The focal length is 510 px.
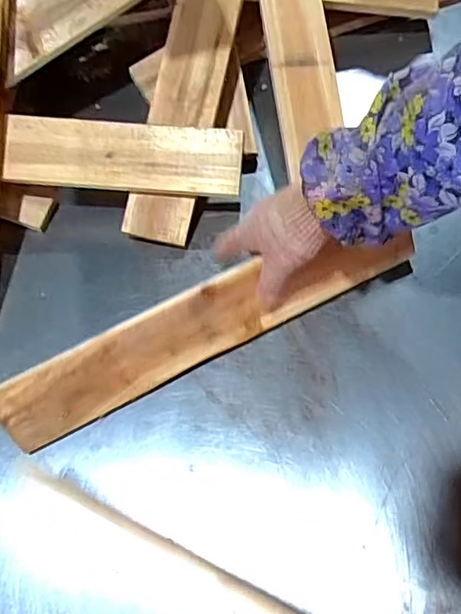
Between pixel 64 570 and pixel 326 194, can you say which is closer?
pixel 326 194

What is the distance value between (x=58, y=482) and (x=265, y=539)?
22.1cm

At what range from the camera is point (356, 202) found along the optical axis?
45.3cm

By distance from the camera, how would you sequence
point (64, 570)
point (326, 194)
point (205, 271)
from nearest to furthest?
1. point (326, 194)
2. point (64, 570)
3. point (205, 271)

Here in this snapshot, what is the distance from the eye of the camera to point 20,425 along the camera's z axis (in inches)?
20.94

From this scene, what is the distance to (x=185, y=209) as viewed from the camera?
25.09 inches

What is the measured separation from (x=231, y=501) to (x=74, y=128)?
466 millimetres

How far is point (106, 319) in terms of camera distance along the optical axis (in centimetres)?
62.3

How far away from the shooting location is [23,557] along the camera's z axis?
0.503 m

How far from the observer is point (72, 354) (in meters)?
0.528

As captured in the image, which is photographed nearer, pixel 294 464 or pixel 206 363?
pixel 294 464

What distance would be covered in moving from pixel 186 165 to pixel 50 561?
1.483ft

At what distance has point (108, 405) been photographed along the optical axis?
0.556 meters

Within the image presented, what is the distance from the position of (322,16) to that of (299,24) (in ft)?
0.109

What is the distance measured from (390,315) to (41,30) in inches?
21.26

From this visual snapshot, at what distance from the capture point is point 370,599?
0.454 m

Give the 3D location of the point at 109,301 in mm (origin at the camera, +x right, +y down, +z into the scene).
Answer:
(-143, -3, 634)

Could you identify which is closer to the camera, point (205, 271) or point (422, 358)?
point (422, 358)

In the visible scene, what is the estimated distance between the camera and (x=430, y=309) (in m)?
0.571

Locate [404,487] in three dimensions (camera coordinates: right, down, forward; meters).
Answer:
(0.176, 0.183, 0.494)

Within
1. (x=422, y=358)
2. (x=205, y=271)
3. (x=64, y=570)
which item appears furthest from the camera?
(x=205, y=271)

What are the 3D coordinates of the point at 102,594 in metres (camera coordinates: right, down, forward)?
(-0.122, 0.276, 0.482)

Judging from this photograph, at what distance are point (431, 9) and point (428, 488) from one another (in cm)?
64.2
